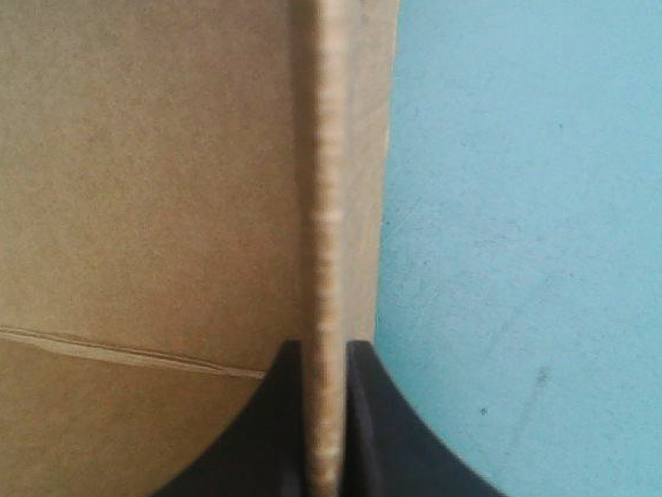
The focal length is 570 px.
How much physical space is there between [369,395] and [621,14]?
0.355 m

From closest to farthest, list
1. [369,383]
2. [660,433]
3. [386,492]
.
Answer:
[386,492]
[369,383]
[660,433]

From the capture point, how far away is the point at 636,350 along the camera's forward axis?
328mm

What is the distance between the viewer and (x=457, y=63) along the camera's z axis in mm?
356

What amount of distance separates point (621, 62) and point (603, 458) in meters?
0.230

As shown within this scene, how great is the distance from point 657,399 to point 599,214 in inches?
4.18

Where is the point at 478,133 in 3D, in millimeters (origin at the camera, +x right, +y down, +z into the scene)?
(90, -70, 349)

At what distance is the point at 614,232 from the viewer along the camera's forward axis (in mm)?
338

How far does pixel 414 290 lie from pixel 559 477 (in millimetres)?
126

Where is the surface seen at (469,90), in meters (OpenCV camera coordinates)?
(0.085, -0.097, 0.353)

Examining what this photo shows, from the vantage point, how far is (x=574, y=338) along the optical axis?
13.02 inches

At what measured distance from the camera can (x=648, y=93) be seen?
349mm

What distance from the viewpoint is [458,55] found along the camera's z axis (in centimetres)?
35.6

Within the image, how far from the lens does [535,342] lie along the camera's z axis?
13.04 inches

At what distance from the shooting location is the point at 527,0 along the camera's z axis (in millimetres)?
361

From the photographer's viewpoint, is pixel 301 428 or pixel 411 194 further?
pixel 411 194

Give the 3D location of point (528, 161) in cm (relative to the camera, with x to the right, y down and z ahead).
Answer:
(11.8, -5.2, 34.6)

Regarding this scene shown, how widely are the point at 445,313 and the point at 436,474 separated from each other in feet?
0.873

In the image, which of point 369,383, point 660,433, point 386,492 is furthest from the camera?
point 660,433

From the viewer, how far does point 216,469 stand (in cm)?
7.4

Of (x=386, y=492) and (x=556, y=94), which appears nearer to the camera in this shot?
(x=386, y=492)

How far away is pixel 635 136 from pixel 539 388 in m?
0.159
